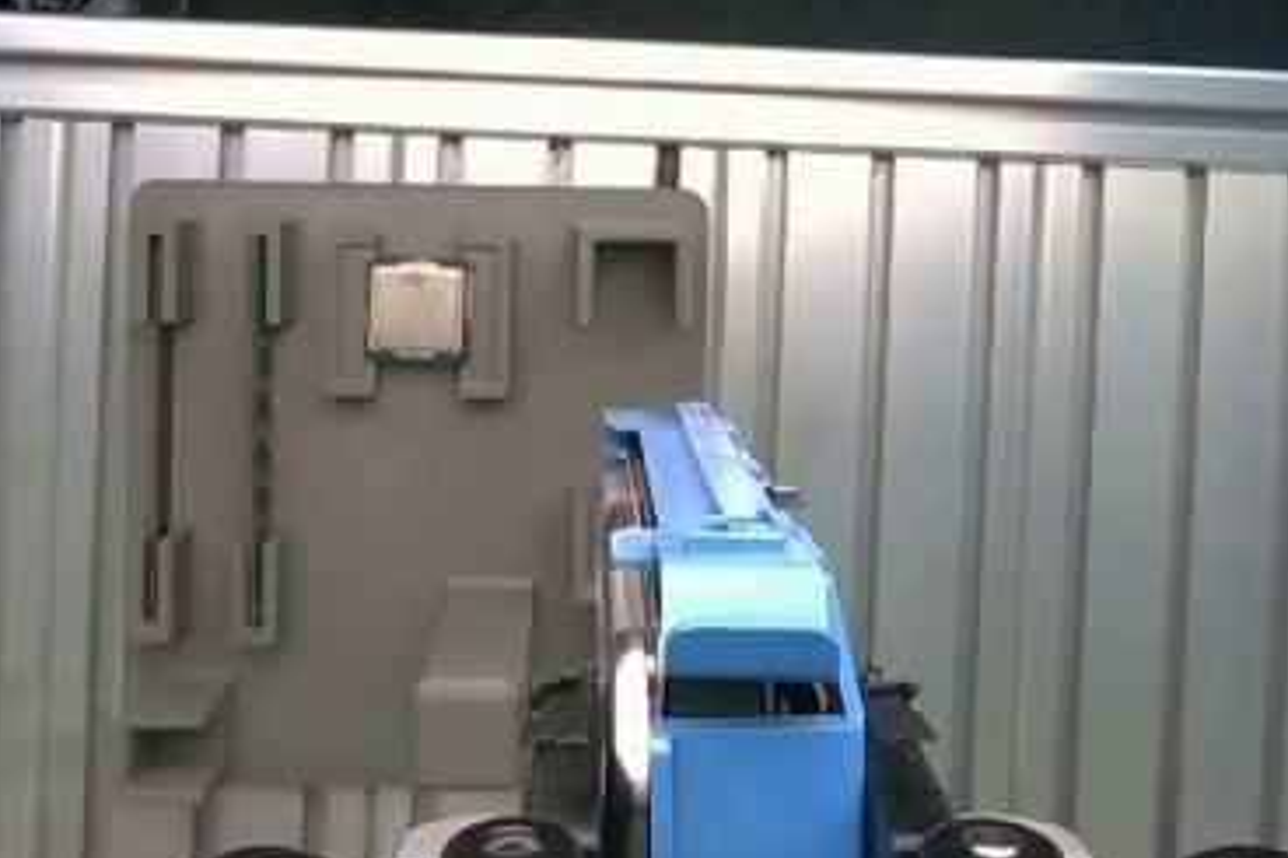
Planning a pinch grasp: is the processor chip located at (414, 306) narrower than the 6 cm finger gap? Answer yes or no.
yes
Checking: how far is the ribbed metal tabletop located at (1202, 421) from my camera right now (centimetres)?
51.5 cm
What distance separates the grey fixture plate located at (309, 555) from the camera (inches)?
19.5 in
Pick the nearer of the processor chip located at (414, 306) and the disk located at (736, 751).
the disk
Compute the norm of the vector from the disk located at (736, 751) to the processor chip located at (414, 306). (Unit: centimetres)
36.3 cm
